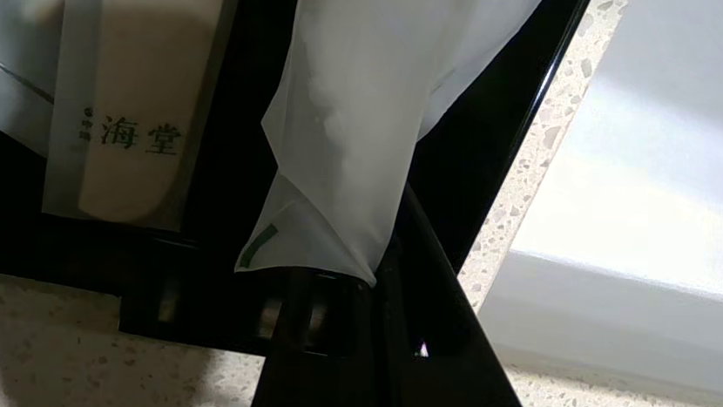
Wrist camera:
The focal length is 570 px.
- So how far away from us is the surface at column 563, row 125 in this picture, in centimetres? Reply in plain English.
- The depth is 20.0 cm.
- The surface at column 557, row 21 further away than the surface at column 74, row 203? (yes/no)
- No
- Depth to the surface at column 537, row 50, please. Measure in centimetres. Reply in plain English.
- Maybe 13.6 cm.
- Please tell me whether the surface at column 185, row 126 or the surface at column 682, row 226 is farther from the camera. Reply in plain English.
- The surface at column 682, row 226 is further away.
